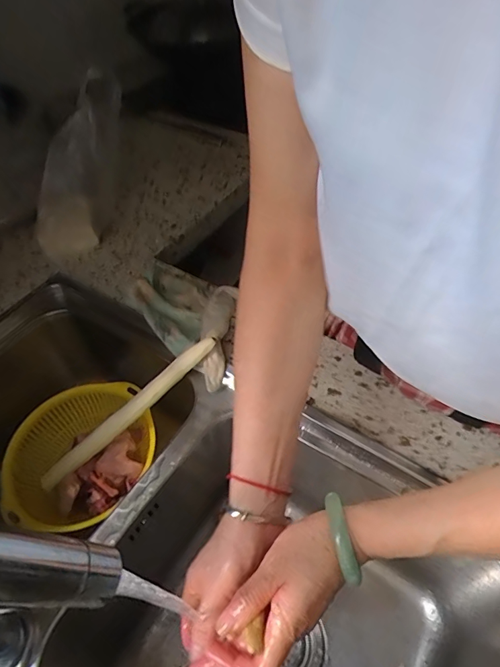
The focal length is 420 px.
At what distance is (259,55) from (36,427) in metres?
0.596

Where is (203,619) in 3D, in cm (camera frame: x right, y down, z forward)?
(-3.6, 22.5, 33.3)

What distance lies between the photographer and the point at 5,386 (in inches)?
24.57

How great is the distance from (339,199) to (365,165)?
0.032 m

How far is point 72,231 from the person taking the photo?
2.194ft

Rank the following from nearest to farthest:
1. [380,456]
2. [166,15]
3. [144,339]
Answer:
[380,456]
[144,339]
[166,15]

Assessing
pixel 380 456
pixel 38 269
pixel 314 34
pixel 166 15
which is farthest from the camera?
pixel 166 15

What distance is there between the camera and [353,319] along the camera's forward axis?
0.357m

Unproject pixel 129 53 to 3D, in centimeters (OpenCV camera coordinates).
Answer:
(-29.0, -67.4, 101.8)

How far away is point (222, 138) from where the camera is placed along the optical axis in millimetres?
929

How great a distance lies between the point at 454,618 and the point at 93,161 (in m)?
0.772

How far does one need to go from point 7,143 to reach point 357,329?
640mm

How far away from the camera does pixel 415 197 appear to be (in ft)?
0.739

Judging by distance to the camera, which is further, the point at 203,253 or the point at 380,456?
the point at 203,253

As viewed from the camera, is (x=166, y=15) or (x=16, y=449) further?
(x=166, y=15)

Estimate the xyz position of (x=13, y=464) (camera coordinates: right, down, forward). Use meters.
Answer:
(-0.344, 0.191, 0.614)

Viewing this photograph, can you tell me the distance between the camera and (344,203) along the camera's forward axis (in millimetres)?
259

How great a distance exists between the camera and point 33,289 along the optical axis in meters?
0.657

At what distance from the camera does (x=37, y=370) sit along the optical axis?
2.134 feet

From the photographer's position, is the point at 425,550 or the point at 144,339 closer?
the point at 425,550

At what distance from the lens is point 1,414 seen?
63.7 centimetres

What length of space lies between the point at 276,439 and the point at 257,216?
183 mm

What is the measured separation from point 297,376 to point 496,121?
0.232 meters
